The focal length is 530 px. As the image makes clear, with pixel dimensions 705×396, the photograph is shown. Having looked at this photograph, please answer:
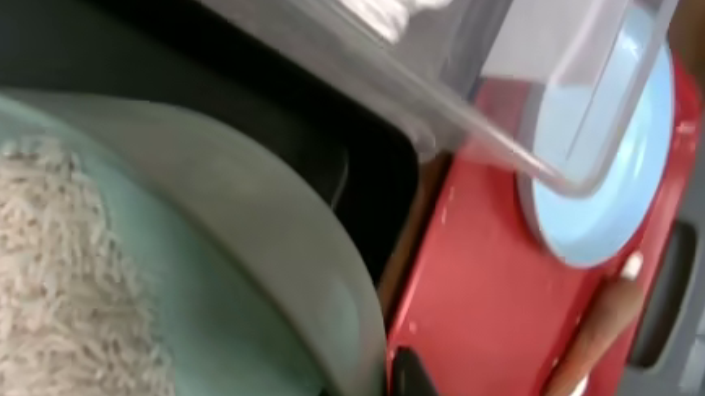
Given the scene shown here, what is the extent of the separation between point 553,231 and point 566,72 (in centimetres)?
16.8

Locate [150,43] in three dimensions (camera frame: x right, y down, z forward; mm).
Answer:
(-72, -56, 192)

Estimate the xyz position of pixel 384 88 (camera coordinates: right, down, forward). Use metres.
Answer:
(0.011, -0.037, 0.179)

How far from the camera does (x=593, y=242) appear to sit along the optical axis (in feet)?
1.276

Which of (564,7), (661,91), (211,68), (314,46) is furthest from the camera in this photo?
(661,91)

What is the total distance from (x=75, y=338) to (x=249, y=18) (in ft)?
0.340

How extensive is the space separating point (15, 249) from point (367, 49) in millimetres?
96

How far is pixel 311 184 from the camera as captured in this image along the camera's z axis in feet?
0.802

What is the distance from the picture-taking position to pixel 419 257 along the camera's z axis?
296mm

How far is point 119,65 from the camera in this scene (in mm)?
188

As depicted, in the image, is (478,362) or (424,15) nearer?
(424,15)

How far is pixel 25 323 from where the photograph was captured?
0.424 feet

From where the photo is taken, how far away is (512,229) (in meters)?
0.343

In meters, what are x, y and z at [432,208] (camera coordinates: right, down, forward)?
(0.046, 0.006, 0.296)

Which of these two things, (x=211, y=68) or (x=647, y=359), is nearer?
(x=211, y=68)

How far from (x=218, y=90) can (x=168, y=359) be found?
0.112 meters

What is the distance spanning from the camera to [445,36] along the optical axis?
10.58 inches

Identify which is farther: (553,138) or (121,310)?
(553,138)

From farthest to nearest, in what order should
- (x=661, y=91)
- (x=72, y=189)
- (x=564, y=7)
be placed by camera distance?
1. (x=661, y=91)
2. (x=564, y=7)
3. (x=72, y=189)

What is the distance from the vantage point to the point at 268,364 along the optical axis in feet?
0.418

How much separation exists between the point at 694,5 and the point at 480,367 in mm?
362

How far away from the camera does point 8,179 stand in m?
0.120

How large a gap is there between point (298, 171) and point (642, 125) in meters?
0.310
